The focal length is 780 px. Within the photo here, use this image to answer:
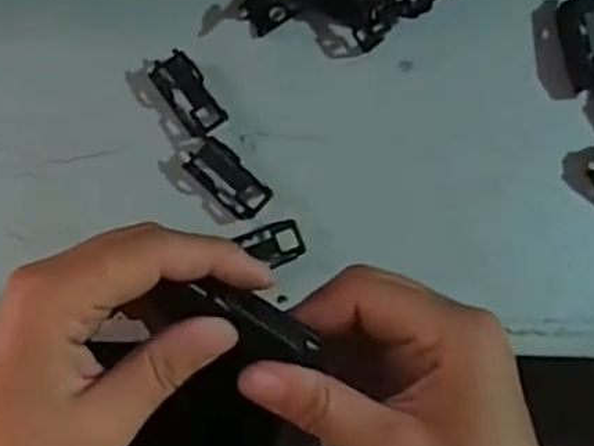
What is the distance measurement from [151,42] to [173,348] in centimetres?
16.7

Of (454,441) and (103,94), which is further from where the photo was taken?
(103,94)

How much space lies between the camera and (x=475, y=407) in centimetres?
25.6

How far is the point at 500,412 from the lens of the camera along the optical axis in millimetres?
261

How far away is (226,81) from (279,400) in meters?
0.17

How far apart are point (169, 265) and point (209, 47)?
15.8 cm

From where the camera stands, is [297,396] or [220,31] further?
[220,31]

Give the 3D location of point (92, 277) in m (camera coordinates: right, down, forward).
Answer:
(-0.063, 0.017, 0.233)

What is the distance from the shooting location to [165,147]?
0.35 m

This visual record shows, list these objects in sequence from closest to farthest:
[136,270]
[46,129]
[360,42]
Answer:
[136,270] < [46,129] < [360,42]

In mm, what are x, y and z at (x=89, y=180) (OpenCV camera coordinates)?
(-94, -19, 343)

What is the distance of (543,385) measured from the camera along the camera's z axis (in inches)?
43.48

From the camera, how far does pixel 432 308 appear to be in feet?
0.87

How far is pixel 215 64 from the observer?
1.205ft

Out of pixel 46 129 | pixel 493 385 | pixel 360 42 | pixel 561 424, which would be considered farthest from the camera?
pixel 561 424

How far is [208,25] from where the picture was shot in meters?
0.37

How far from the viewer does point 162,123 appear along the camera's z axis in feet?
1.16

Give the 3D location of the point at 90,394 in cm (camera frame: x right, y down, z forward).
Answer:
(-6.5, 5.4, 24.1)

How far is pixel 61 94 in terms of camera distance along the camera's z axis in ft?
1.12

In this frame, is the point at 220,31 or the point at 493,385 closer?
the point at 493,385

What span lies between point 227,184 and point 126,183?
46 mm

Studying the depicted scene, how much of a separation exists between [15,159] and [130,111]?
0.187ft
